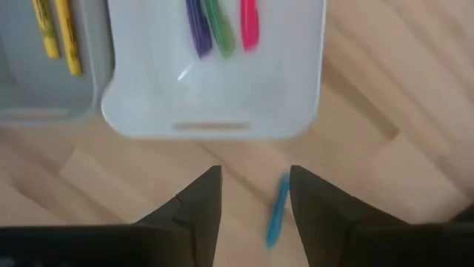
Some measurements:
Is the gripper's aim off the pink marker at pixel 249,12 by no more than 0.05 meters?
No.
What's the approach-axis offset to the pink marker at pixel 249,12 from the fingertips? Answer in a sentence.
Looking down the gripper's axis, the fingertips are behind the pink marker at pixel 249,12 by 130 millimeters.
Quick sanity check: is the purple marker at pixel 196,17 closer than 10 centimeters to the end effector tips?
No.
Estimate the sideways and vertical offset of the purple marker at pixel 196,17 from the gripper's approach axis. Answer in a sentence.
Aligning the claw with the purple marker at pixel 196,17 in gripper coordinates takes 44 millimeters to the left and 78 millimeters up.
